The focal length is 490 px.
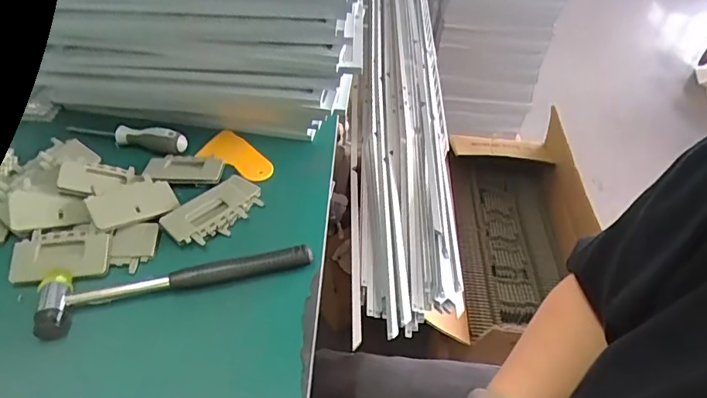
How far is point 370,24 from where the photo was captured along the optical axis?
59.74 inches

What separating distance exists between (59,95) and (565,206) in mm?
967

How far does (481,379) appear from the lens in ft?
1.88

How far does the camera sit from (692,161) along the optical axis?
0.27m

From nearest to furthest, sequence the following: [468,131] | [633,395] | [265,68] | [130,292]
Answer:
[633,395], [130,292], [265,68], [468,131]

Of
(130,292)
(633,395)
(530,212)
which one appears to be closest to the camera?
(633,395)

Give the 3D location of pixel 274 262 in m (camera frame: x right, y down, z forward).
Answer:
(-0.077, 0.061, 0.476)

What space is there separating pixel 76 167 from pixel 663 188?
1.733ft

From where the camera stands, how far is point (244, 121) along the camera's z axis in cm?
60.2

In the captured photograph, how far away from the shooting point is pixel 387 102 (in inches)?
40.65

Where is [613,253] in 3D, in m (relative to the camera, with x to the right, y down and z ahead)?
(0.184, 0.039, 0.346)

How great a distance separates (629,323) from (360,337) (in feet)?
1.33

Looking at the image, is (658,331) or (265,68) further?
(265,68)

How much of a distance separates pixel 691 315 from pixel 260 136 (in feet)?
1.62

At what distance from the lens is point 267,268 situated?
0.47m

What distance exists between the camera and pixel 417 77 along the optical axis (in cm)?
109.0

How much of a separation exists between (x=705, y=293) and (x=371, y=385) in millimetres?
405

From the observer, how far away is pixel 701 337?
23.3 cm

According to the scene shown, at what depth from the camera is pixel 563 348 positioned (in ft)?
1.28

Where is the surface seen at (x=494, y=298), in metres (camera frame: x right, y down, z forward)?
(0.290, 0.204, 1.005)

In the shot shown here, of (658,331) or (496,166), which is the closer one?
(658,331)

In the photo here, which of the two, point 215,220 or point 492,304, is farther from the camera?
point 492,304

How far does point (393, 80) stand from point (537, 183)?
0.44 m
